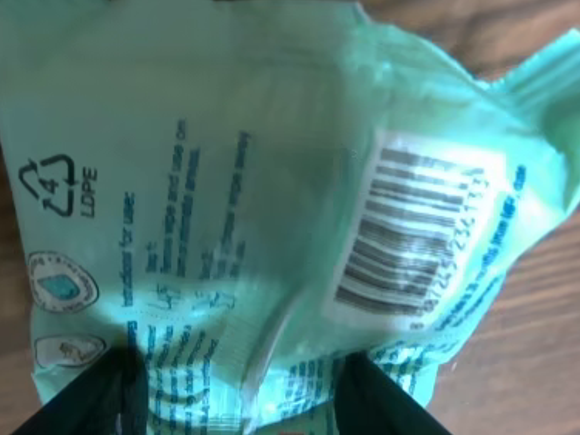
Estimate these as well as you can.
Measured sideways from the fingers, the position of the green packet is 9 millimetres right.
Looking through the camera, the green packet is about 70 millimetres away.
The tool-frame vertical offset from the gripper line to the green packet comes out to 43 millimetres up.
